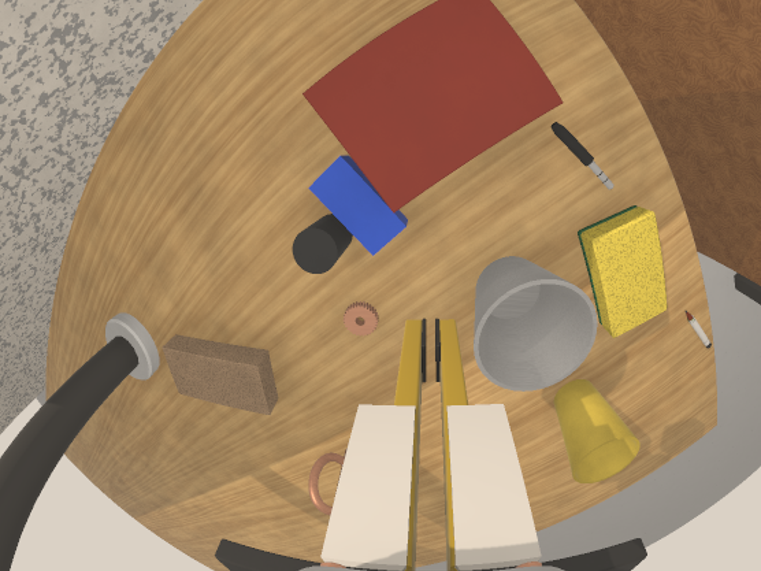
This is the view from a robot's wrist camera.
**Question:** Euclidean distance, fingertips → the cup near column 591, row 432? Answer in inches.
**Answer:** The cup near column 591, row 432 lies roughly 7.5 in from the fingertips.

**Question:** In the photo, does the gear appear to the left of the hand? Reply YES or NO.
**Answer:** YES.

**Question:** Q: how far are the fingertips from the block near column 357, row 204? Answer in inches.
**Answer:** The gap from the gripper tips to the block near column 357, row 204 is around 4.3 in.

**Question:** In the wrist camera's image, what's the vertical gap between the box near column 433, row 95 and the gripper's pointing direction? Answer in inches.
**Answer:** For the arm to point straight at the box near column 433, row 95, its up/down shift in the gripper's own frame is 5.0 in up.

